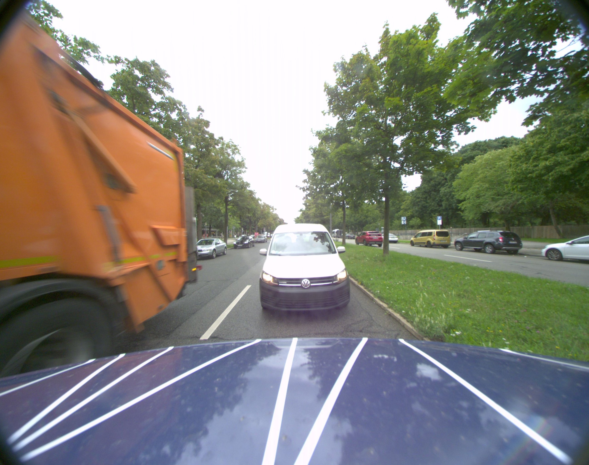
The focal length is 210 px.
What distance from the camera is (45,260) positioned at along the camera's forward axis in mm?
1666

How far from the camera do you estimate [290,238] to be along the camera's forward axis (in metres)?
5.07

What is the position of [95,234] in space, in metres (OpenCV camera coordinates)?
(-1.91, 0.00, 1.97)

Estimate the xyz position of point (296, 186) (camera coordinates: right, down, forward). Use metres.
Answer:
(0.08, -4.10, 17.45)

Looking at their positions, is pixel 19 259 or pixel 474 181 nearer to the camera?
pixel 19 259

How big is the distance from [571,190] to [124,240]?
28.8 meters

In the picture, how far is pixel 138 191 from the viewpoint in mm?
2834

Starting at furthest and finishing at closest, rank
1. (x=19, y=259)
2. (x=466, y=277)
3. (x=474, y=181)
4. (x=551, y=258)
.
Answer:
(x=474, y=181) → (x=551, y=258) → (x=466, y=277) → (x=19, y=259)

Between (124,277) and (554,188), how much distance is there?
95.8 ft

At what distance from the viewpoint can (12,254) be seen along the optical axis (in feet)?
4.86

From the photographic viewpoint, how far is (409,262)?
8922 mm

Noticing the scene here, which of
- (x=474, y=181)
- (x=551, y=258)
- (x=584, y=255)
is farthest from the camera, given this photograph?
(x=474, y=181)

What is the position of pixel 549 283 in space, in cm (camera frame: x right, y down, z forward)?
(764, 147, 624)

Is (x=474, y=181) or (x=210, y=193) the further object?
(x=474, y=181)

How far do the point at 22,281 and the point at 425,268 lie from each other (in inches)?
380

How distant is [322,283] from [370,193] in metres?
7.65

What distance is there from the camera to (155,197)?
319cm

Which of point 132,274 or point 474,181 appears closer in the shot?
point 132,274

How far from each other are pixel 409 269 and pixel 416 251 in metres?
10.5

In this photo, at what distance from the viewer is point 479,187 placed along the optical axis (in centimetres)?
2878

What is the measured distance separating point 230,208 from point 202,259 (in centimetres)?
1550

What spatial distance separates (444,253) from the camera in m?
15.4

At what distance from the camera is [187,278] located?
3834 millimetres
